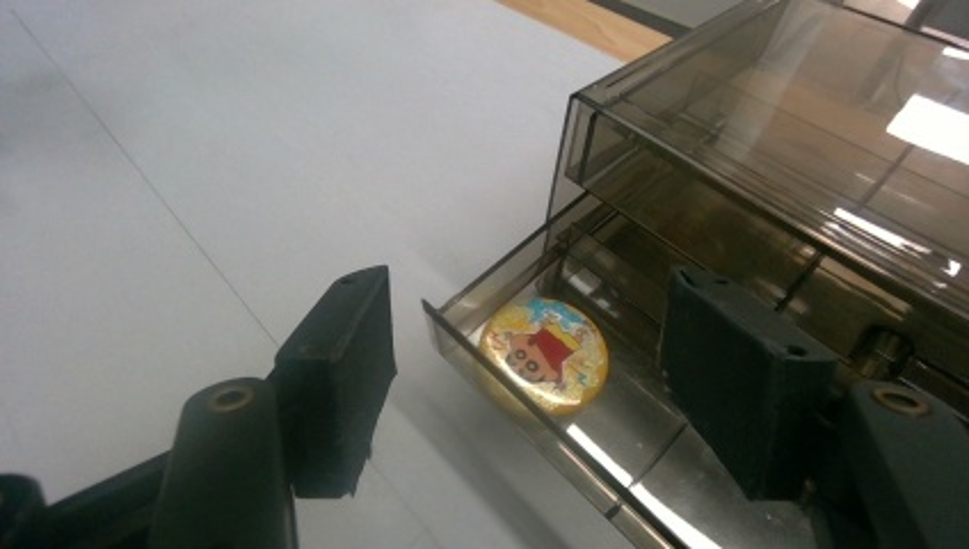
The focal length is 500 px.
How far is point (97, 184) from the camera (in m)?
0.270
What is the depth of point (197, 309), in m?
0.223
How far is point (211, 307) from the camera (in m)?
0.223
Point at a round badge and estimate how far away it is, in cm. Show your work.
Location: (542, 344)
Opposite edges: (507, 306), (595, 394)
Span in pixels = sqrt((595 - 507)^2 + (394 - 306)^2) = 124 px
Physical span ≈ 4.2 cm
Distance = focal length * physical span / span in pixels = 500 * 4.2 / 124 = 16.9 cm
